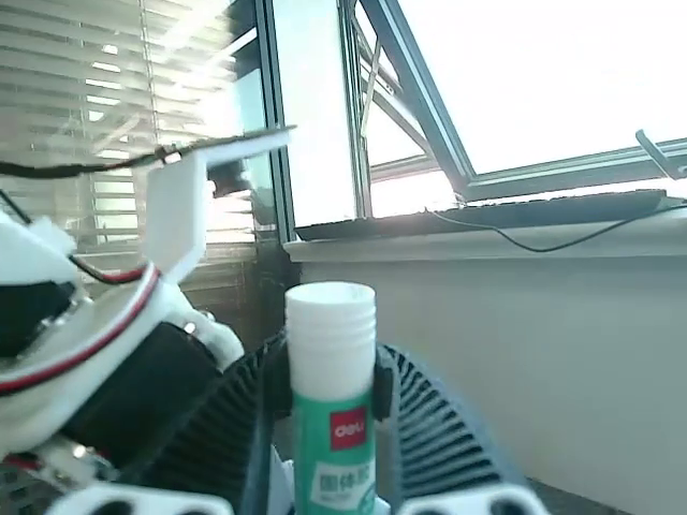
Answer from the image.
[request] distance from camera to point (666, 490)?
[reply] About 41.3 cm.
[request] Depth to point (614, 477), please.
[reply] About 44.4 cm.
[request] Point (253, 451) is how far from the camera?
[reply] About 8.9 cm.
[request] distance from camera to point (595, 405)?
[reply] About 45.3 cm.
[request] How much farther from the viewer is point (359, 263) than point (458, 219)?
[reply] About 16.8 cm.
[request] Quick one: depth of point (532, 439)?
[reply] About 50.0 cm.
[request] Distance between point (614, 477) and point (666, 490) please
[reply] About 4.3 cm.
